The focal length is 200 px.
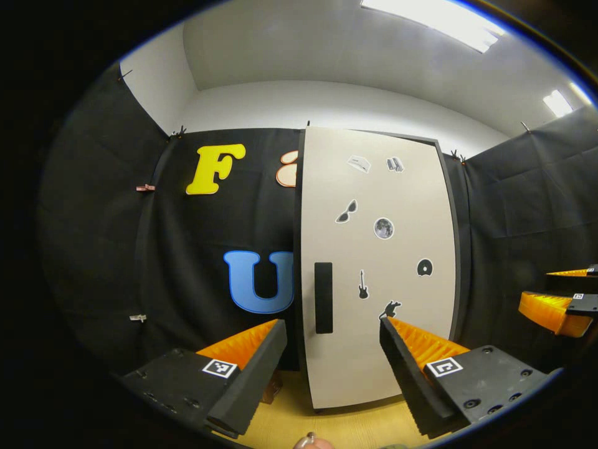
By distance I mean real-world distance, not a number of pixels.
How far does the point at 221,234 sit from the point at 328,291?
2.207 ft

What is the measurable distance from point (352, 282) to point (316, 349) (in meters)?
0.19

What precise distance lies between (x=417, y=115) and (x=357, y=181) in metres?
1.41

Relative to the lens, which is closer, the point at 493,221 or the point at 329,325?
the point at 329,325

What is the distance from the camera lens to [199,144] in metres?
0.96

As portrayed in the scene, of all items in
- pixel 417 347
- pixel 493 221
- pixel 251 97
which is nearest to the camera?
pixel 417 347

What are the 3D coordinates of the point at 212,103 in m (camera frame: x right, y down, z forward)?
(-0.759, -1.098, 1.233)

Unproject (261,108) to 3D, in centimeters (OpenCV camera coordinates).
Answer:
(-29.4, -91.1, 115.9)

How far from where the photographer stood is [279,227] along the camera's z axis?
0.92m

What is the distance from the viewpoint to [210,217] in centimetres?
89.0

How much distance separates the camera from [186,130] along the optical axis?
1.09 m

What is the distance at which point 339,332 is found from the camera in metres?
0.35

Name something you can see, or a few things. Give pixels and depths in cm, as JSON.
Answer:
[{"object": "tall cabinet", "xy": [379, 274], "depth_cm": 37.0}]

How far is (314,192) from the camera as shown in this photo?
1.419ft

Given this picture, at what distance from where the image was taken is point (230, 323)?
0.79m

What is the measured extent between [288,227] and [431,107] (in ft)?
5.78

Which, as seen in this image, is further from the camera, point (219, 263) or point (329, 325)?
point (219, 263)

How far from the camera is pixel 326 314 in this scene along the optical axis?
35.5 cm
